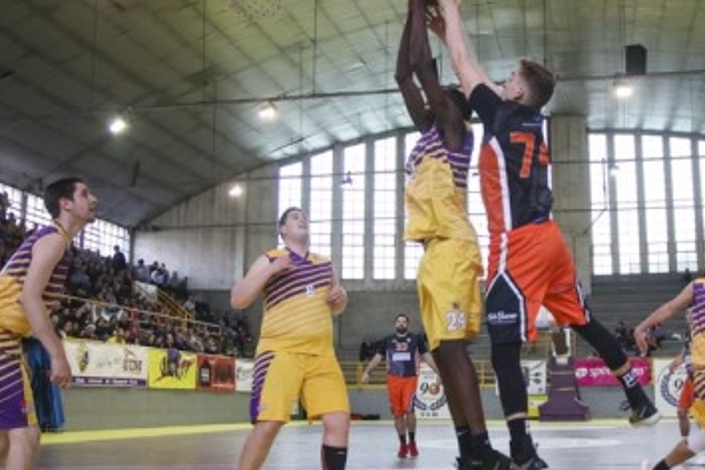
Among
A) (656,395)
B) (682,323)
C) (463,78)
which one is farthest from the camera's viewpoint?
(682,323)

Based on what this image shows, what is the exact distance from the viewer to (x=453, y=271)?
16.1ft

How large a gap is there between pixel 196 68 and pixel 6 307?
27.3 metres

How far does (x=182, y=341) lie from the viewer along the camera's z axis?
1243 inches

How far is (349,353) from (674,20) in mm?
20147

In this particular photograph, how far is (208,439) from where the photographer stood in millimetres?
20022

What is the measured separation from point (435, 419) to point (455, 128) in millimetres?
27956

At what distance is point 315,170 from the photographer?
43.8 metres

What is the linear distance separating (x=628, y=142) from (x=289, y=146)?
49.9 feet

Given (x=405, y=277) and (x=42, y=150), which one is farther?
(x=405, y=277)

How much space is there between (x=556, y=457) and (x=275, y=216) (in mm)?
31883

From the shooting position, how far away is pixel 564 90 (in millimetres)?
39256

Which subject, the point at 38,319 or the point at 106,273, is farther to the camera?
the point at 106,273

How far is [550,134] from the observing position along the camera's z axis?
41970 mm

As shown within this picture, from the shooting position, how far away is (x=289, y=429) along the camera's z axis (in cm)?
2510

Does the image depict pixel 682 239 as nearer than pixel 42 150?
No

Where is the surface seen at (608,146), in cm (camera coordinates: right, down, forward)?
(1161, -402, 4320)

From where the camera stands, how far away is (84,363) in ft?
76.9

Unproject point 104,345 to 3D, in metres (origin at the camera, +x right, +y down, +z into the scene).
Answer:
(-5.98, 2.68, 24.40)

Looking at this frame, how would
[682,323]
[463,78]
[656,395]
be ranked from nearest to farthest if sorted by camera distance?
[463,78] → [656,395] → [682,323]

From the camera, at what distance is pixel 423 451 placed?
15.2 metres

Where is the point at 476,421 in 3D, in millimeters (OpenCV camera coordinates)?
(616, 920, 4790)

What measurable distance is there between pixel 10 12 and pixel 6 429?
23.0 meters
